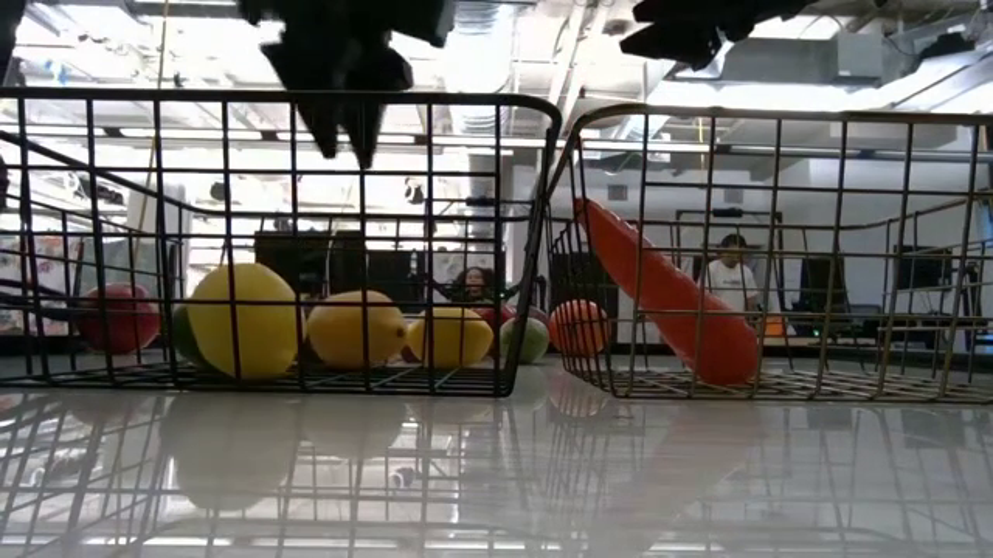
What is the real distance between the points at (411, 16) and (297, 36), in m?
0.08
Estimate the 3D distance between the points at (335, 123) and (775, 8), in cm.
35.6
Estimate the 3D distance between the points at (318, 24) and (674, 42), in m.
0.31
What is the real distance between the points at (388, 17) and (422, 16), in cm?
3.2
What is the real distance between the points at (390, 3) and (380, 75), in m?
0.08
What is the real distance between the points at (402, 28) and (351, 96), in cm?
7.3
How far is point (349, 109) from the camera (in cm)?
41.8
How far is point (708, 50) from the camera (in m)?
0.49
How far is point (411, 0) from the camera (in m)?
0.34
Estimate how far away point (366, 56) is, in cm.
41.5
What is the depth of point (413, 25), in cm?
36.2
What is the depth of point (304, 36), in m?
0.31
